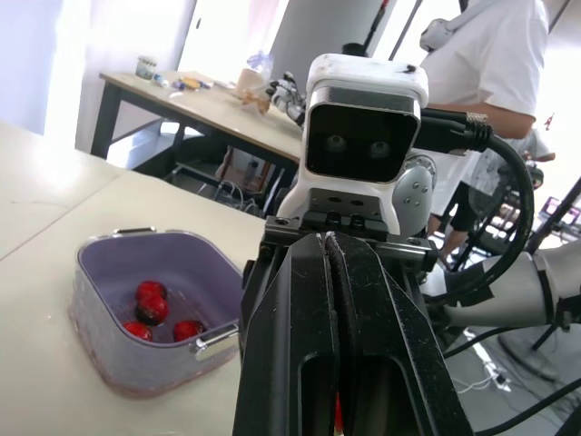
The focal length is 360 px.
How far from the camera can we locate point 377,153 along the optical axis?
145mm

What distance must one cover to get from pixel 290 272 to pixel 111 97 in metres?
1.28

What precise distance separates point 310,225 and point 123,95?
1.22 metres

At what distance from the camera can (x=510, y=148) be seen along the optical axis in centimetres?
14.7

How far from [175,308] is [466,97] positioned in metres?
0.89

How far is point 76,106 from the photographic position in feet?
3.79

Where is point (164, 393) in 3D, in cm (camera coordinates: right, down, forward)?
(-11.1, 15.4, 30.9)

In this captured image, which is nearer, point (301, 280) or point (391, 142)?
point (301, 280)

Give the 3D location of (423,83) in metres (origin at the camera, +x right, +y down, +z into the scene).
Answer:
(0.049, -0.050, 0.131)

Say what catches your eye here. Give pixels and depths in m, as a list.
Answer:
- person (481, 54): 0.889 m
- purple colander (110, 337): 0.268 m

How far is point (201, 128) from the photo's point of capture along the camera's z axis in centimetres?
119.8

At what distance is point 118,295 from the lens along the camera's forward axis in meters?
0.37

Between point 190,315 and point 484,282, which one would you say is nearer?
point 484,282

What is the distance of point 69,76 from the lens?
109.7 cm

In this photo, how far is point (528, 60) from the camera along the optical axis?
2.758 feet

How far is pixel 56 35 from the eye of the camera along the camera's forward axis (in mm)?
1030

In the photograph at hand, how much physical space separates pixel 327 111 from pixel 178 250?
0.33 meters

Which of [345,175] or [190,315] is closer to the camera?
[345,175]
